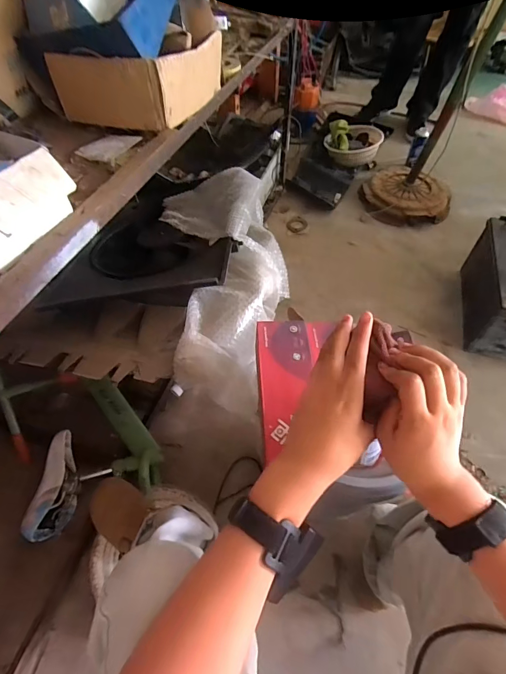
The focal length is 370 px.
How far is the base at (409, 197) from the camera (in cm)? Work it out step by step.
Opposite edges: (359, 195), (451, 195)
True size ≈ 37.5 cm
Size in pixels = 451 - 359 = 92 px
Distance from the camera = focal length · true size / size in pixels = 370 · 37.5 / 92 = 150.8 cm
